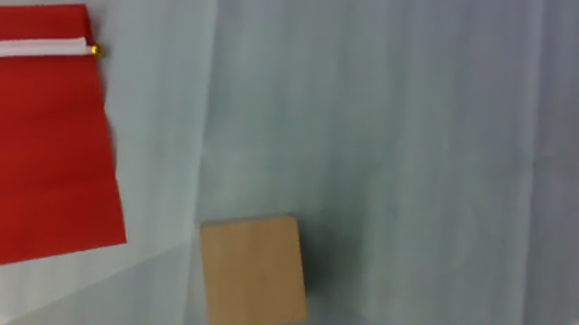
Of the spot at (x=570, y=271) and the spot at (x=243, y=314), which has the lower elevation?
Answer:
The one that's lower is the spot at (x=570, y=271).
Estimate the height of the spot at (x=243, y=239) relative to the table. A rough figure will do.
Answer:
Measured up from the table, the spot at (x=243, y=239) is at 56 millimeters.
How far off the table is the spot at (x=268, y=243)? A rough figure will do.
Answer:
The spot at (x=268, y=243) is 56 millimeters above the table.
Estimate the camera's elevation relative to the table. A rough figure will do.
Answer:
The lens's height over the table is 427 millimeters.
